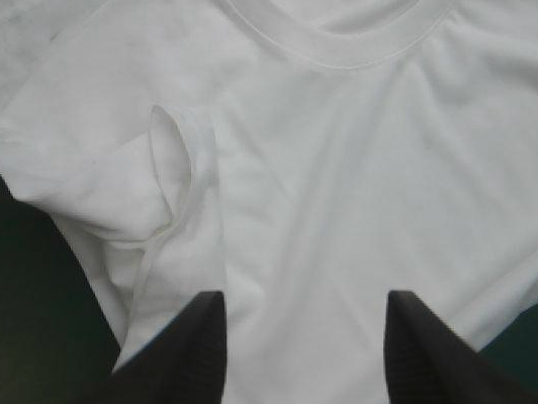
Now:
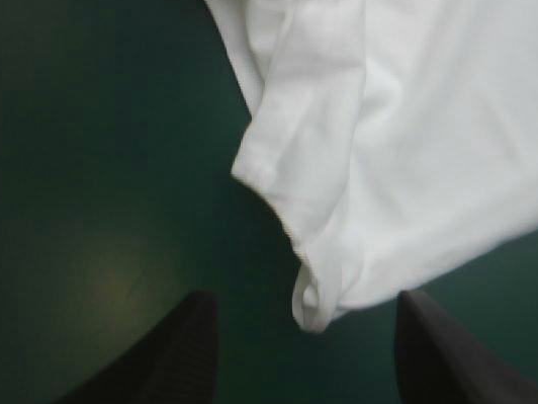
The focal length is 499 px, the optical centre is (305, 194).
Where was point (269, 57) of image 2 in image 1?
[131, 289]
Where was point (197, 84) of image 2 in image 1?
[57, 314]
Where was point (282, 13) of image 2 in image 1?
[141, 250]
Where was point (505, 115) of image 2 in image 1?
[355, 310]
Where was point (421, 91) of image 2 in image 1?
[280, 297]
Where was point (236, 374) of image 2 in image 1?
out of view
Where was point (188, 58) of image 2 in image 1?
[46, 289]
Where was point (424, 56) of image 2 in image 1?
[280, 263]
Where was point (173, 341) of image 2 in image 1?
on the gripper
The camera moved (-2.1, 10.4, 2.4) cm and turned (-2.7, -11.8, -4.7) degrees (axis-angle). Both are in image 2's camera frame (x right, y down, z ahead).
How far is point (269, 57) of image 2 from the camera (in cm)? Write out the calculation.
Match in image 1: (131, 289)
Lens distortion: small
Corrected for the turn = (131, 289) rotated by (2.7, 11.8, 4.7) degrees = (235, 251)
Parallax in y = 251 - 57 = 194 px
Pixels from centre = 251 - 194 = 57 px
Depth = (focal length * move down - pixels from centre * move ahead) / parallax = (499 * 10.4 - 57 * 2.4) / 194 = (5189.6 - 136.8) / 194 = 5052.8 / 194 = 26.0 cm
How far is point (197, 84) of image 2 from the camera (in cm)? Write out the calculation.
Match in image 1: (57, 314)
Lens distortion: small
Corrected for the turn = (57, 314) rotated by (2.7, 11.8, 4.7) degrees = (169, 266)
Parallax in y = 266 - 84 = 182 px
Pixels from centre = 266 - 194 = 72 px
Depth = (focal length * move down - pixels from centre * move ahead) / parallax = (499 * 10.4 - 72 * 2.4) / 182 = (5189.6 - 172.8) / 182 = 5016.8 / 182 = 27.6 cm
